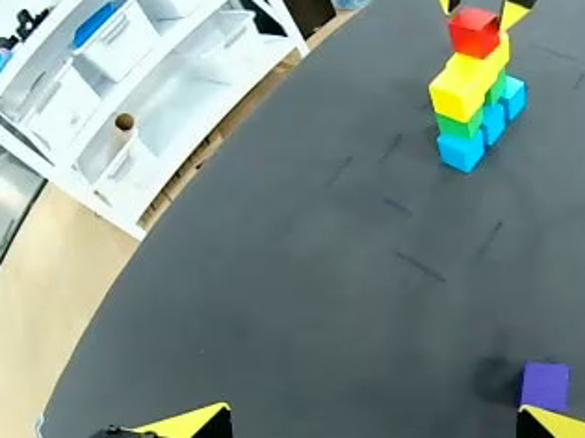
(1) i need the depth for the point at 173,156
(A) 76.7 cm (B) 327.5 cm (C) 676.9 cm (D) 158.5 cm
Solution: (D) 158.5 cm
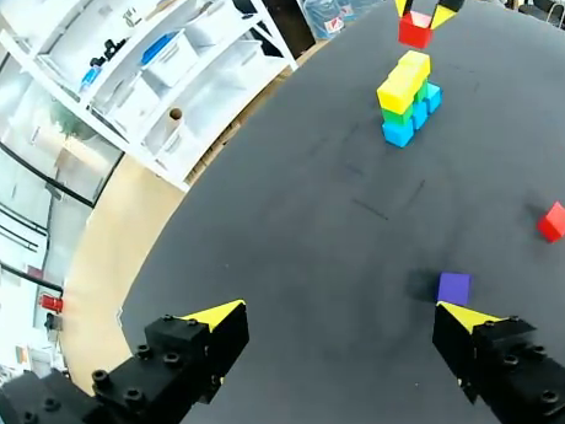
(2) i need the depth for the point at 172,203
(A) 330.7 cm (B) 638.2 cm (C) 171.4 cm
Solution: (C) 171.4 cm
